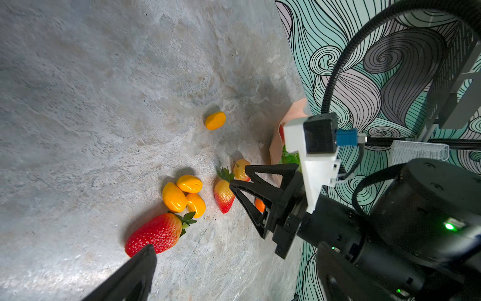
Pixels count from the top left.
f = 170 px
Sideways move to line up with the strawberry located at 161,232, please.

left: 8.2 cm

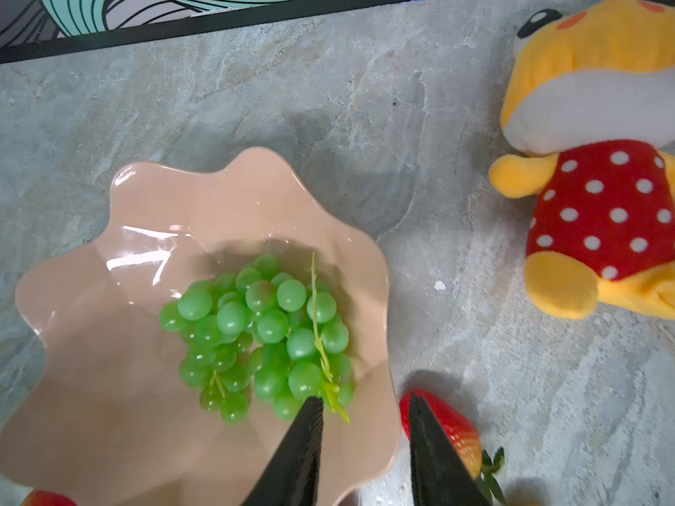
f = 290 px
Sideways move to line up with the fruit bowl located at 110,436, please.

left: 17.2 cm

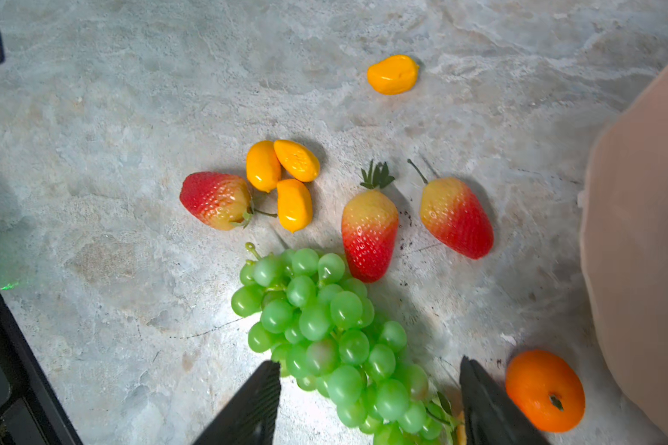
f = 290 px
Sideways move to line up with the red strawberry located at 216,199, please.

left: 10.4 cm

